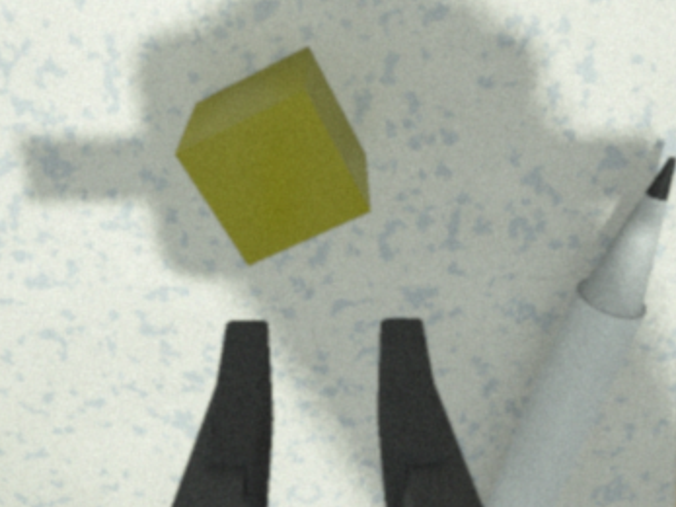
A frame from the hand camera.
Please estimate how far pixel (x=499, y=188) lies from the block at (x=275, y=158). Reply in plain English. The segment joining pixel (x=499, y=188) and the block at (x=275, y=158) has a length of 0.050m.
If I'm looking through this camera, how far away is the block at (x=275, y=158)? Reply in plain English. In this image, the depth of the block at (x=275, y=158) is roughly 0.127m.
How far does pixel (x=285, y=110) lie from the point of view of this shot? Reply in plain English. The range from the camera to pixel (x=285, y=110) is 0.123m.
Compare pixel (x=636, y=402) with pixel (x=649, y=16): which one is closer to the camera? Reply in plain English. Measured from the camera, the closer of pixel (x=636, y=402) and pixel (x=649, y=16) is pixel (x=649, y=16).
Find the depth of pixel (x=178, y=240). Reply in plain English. Relative to the camera, pixel (x=178, y=240) sits at a depth of 0.162m.
